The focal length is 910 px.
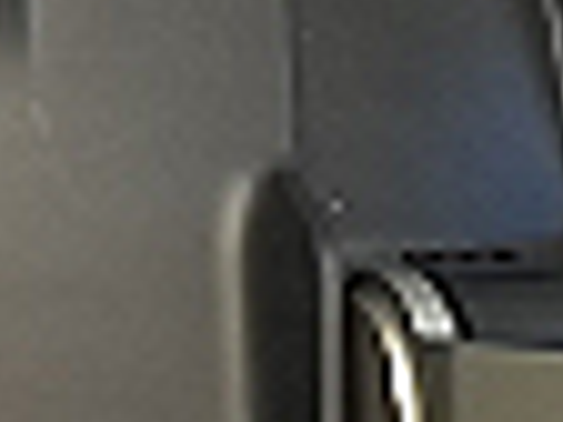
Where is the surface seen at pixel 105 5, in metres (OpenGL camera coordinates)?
(-0.079, 0.093, -0.428)

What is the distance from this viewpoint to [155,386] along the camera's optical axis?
40.0cm

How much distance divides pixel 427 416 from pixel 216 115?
0.173 m

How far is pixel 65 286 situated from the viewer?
400mm

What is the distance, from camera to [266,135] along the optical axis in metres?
0.436

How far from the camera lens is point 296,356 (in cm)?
39.6

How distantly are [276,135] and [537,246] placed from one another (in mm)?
172

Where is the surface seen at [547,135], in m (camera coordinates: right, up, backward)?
(0.156, 0.044, -0.527)

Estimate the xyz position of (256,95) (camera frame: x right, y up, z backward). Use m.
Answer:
(-0.011, 0.054, -0.439)

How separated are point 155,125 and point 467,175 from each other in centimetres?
18.0

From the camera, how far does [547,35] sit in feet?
1.788

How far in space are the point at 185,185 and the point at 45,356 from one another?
0.097 meters

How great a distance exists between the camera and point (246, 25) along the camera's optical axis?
44.5 centimetres

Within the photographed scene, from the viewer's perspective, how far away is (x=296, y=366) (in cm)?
39.6

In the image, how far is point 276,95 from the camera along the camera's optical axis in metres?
0.442

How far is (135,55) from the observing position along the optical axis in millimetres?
427
